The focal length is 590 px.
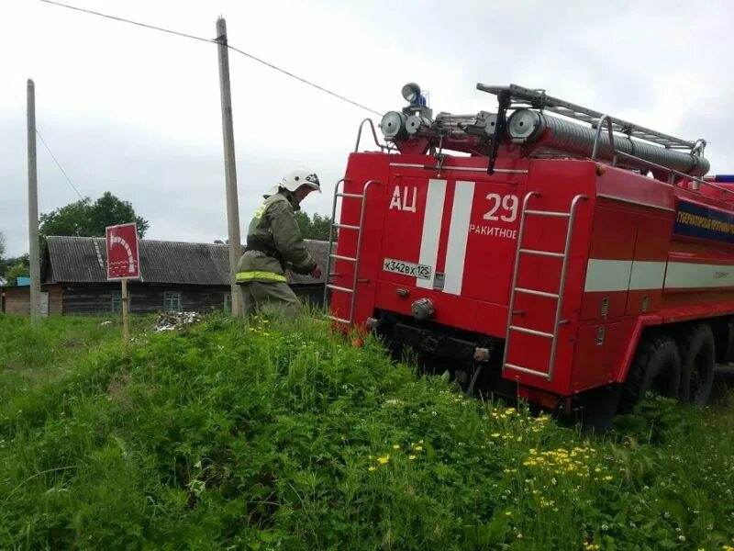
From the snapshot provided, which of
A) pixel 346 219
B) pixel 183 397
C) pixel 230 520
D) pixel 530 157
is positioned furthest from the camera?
pixel 346 219

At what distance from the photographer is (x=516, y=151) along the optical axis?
15.6 ft

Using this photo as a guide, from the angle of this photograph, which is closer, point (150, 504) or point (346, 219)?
point (150, 504)

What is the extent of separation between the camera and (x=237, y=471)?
10.3 feet

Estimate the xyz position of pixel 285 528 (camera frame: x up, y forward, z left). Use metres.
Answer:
(-1.20, 2.81, 0.38)

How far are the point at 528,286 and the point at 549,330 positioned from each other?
37 centimetres

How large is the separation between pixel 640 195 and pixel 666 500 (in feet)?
8.18

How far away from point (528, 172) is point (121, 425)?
338 cm

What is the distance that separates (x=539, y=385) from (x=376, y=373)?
1.21 metres

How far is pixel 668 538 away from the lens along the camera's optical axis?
116 inches

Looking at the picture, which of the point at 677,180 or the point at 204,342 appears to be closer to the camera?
the point at 204,342

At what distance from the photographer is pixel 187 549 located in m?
2.60

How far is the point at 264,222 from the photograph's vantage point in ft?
19.1

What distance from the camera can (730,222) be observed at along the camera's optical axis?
6668 mm

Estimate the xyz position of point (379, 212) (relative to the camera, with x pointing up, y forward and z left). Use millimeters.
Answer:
(589, 5562, -116)

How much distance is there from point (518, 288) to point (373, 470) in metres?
1.99

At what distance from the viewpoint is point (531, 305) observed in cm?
448

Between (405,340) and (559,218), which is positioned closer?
(559,218)

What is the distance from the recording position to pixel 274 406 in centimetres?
372

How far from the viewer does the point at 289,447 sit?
130 inches

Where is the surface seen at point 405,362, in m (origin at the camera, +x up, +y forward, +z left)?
(-0.75, 5.12, -0.34)

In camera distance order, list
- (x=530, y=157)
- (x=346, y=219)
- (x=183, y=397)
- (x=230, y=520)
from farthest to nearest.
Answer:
(x=346, y=219), (x=530, y=157), (x=183, y=397), (x=230, y=520)

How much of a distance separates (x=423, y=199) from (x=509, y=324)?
1403 mm
